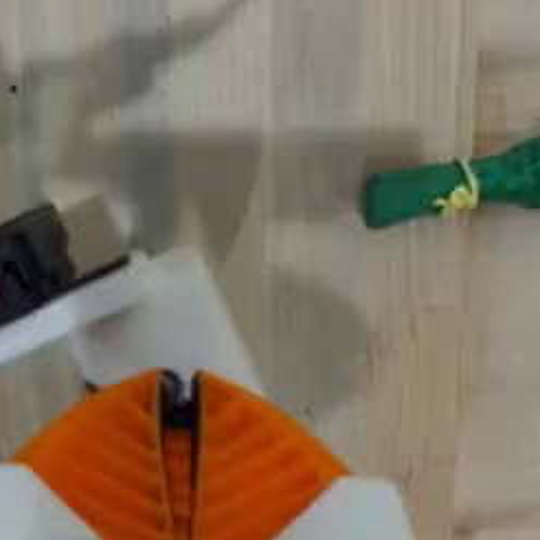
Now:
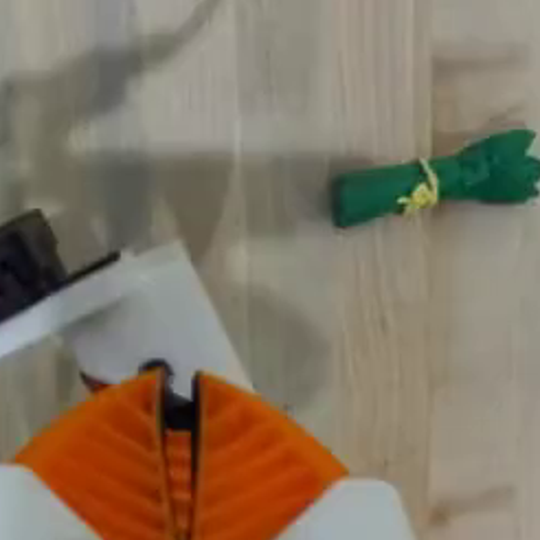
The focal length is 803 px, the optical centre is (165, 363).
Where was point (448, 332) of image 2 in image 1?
[482, 341]
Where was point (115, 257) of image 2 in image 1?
[125, 261]
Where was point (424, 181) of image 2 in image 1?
[464, 182]
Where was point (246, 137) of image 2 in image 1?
[278, 128]
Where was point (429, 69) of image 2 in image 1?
[474, 64]
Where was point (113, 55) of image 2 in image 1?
[141, 41]
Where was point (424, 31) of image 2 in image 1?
[472, 23]
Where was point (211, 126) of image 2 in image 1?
[242, 117]
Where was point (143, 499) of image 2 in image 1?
on the gripper
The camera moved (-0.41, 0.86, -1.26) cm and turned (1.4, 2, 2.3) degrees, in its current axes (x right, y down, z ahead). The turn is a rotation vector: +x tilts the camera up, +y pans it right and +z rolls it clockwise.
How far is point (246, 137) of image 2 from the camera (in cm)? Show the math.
Match in image 1: (278, 128)
Lens distortion: small
With the camera's turn undone = (278, 128) rotated by (-1.4, -2, -2.3) degrees = (240, 146)
Shift in y = 146 - 137 = 9 px, too small to triangulate
Estimated depth ~ 38.4 cm
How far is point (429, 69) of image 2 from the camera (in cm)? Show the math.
Match in image 1: (474, 64)
Lens distortion: small
With the camera's turn undone = (474, 64) rotated by (-1.4, -2, -2.3) degrees = (428, 78)
Shift in y = 78 - 69 = 9 px, too small to triangulate
Estimated depth ~ 37.9 cm
